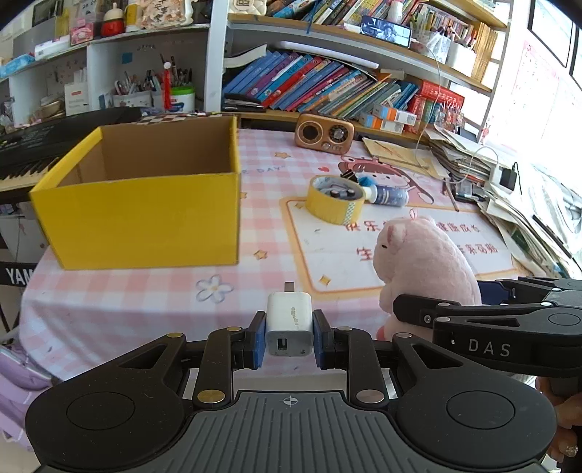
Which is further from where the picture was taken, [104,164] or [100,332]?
[104,164]

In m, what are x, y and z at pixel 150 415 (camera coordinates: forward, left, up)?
(0.049, 0.033, -0.038)

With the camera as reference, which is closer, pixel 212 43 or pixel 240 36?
pixel 212 43

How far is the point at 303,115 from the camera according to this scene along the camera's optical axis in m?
0.573

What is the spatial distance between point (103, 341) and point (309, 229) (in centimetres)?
32.5

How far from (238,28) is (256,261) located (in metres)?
0.696

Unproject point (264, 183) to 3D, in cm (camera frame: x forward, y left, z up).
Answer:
(46.7, 4.9, 12.0)

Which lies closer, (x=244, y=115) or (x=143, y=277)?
(x=143, y=277)

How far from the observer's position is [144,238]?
25.7 centimetres

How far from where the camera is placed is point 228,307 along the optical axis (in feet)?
0.880

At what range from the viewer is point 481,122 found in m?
0.741

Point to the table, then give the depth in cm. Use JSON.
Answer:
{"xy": [262, 226], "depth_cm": 37.6}

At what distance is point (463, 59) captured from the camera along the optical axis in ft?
1.875

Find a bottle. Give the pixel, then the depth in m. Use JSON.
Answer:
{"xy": [387, 195], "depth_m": 0.454}

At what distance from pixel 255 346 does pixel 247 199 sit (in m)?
0.346

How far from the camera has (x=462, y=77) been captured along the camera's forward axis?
24.97 inches

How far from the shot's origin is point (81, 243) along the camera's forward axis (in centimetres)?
23.9

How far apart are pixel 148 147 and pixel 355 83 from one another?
25.72 inches

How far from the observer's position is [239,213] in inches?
10.45
